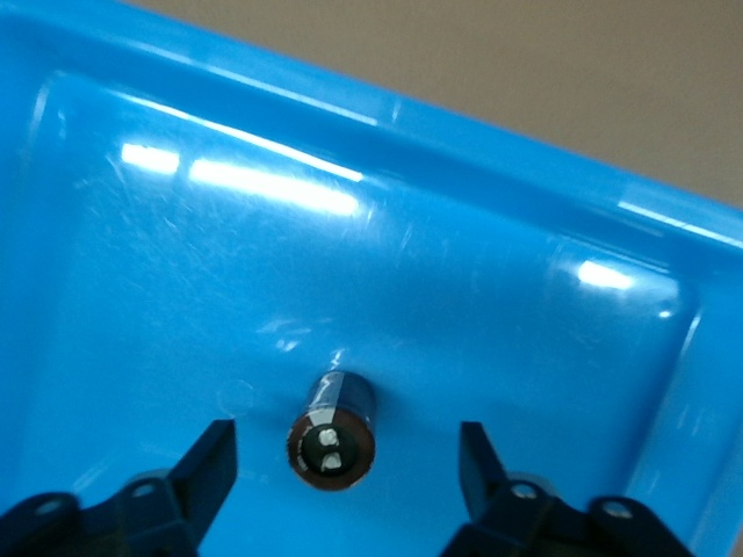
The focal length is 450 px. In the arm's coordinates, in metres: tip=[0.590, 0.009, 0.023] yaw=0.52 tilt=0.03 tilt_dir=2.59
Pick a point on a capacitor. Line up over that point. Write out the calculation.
Capacitor: at (333, 432)
Where the gripper would land: (346, 453)
Gap right in the image: about -0.002 m
Gap up in the image: about 0.014 m
Image right, in the arm's axes = (cos(yaw), sin(yaw)) = (cos(0.52), sin(0.52)) = (0.868, 0.497)
Image up, in the arm's axes = (-sin(yaw), cos(yaw)) = (-0.497, 0.868)
Move = gap right * image right + gap up * image up = -0.002 * (0.868, 0.497) + 0.014 * (-0.497, 0.868) = (-0.009, 0.011) m
New position = tip + move = (0.590, 0.009) + (-0.009, 0.011) = (0.581, 0.020) m
Distance to move = sqrt((-0.009)^2 + 0.011^2) = 0.014 m
Lined up before moving (within 0.02 m)? 0.014 < 0.02, so yes
